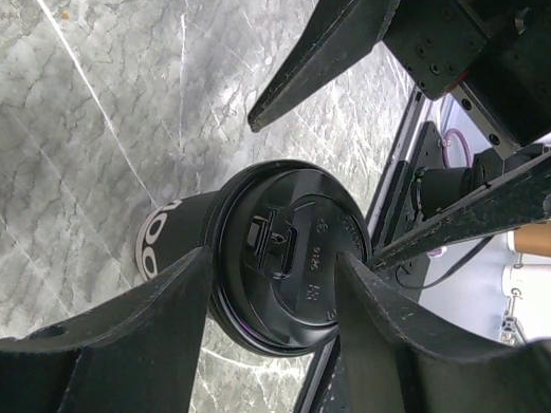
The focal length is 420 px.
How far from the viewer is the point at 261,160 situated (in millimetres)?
330

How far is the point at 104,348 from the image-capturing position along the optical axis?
6.6cm

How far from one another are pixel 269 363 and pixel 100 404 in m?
0.287

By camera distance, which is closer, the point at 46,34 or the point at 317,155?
the point at 46,34

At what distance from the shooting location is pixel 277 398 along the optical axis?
341mm

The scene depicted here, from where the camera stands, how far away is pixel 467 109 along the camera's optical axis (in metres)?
0.182

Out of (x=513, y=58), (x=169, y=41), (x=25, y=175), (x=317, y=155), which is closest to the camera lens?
(x=513, y=58)

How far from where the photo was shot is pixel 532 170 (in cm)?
12.7

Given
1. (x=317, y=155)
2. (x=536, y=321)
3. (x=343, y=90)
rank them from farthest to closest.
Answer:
(x=536, y=321)
(x=343, y=90)
(x=317, y=155)

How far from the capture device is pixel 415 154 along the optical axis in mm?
514

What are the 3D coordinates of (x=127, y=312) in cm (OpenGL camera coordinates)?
(-3.2, -2.3, -8.9)

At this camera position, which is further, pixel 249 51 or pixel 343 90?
pixel 343 90

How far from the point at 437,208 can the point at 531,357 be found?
18.77 inches

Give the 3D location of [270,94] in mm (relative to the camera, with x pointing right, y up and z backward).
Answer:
(-2, 46, -171)

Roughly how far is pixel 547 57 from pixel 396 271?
0.370m

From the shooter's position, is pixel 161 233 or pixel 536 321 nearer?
pixel 161 233

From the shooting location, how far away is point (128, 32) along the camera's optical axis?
0.824 feet

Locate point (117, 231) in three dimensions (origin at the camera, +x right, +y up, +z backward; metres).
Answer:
(-0.092, -0.015, -0.245)

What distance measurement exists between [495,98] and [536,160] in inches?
1.86

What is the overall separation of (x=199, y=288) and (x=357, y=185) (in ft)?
1.057

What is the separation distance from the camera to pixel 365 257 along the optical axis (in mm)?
190

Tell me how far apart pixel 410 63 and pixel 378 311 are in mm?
139

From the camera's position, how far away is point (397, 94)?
493 millimetres
